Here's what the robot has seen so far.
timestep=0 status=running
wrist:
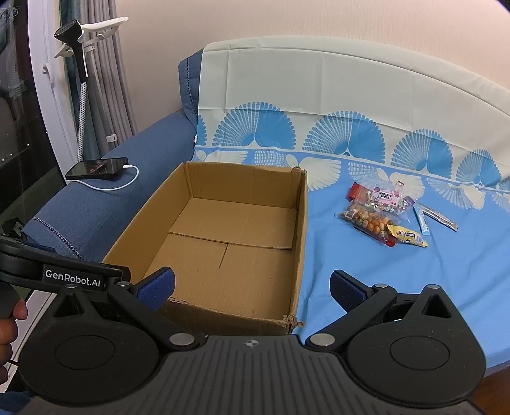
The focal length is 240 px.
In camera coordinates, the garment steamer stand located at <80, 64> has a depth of 560 millimetres.
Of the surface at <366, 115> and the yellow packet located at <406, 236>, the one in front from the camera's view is the yellow packet located at <406, 236>.
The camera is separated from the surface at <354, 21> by 601 millimetres.
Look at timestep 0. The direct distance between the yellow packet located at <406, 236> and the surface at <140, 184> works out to 616 millimetres.
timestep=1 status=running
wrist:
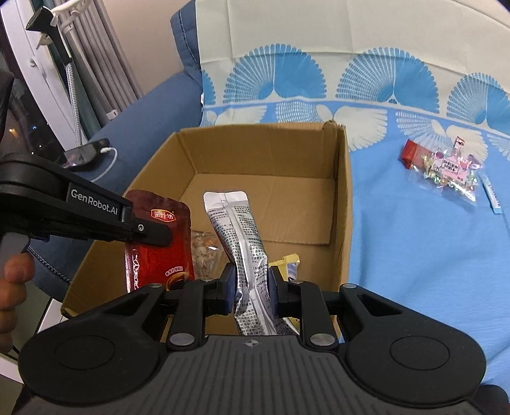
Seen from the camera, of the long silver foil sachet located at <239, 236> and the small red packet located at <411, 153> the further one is the small red packet.
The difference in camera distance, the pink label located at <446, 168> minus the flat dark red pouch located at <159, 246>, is 136 millimetres.
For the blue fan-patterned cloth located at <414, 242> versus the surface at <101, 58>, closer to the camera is the blue fan-patterned cloth located at <414, 242>.
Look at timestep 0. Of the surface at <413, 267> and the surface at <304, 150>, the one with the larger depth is the surface at <304, 150>.
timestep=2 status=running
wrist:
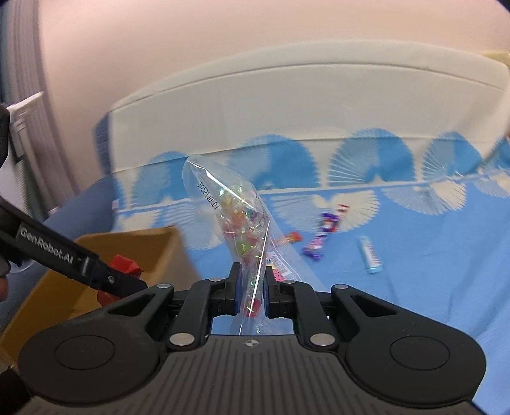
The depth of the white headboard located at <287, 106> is 579 millimetres.
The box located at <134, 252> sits 439 millimetres from the camera.
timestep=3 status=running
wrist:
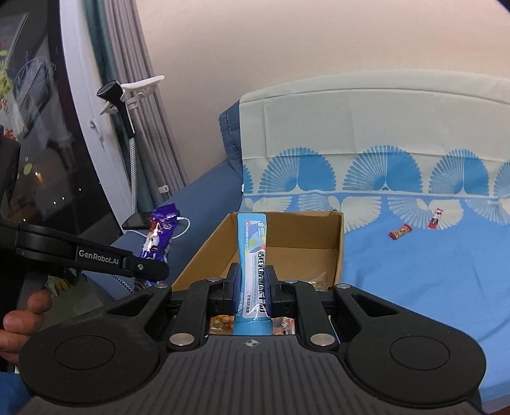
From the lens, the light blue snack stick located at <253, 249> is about 141 millimetres away.
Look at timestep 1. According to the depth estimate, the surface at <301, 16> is 424 millimetres from the camera.
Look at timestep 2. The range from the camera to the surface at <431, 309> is 266 millimetres.
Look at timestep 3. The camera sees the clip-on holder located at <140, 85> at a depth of 737 millimetres.
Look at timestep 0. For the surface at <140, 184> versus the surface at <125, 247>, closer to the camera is the surface at <125, 247>.
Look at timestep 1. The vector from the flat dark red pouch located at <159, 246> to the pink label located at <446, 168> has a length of 462 millimetres.
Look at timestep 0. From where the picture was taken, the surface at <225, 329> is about 265 millimetres away.
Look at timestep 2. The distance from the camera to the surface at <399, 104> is 526 millimetres.
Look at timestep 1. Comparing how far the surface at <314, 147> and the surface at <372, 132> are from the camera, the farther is the surface at <372, 132>.
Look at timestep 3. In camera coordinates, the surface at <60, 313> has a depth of 1305 millimetres.
